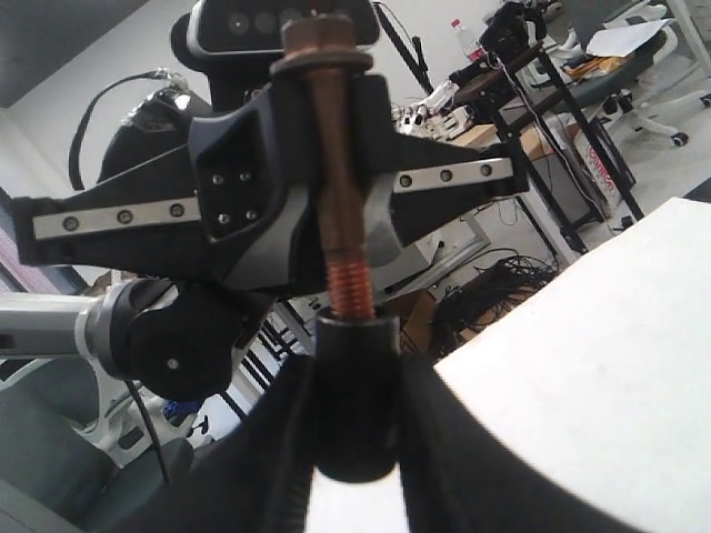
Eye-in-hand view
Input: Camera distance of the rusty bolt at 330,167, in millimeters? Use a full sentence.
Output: The camera is separated from the rusty bolt at 330,167 by 102 mm.
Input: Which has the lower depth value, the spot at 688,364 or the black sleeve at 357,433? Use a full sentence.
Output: When the spot at 688,364 and the black sleeve at 357,433 are compared by distance to the camera, the closer is the black sleeve at 357,433.
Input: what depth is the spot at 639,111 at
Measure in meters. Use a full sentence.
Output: From the lens, the spot at 639,111 is about 2.843 m away.
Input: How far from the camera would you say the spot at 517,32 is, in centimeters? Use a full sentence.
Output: Looking through the camera, the spot at 517,32 is about 187.3 cm away.
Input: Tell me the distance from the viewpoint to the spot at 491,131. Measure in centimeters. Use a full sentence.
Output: From the lens, the spot at 491,131 is about 173.8 cm away.
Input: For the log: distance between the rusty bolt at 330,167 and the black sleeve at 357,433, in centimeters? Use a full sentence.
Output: The distance of the rusty bolt at 330,167 from the black sleeve at 357,433 is about 5.1 cm.
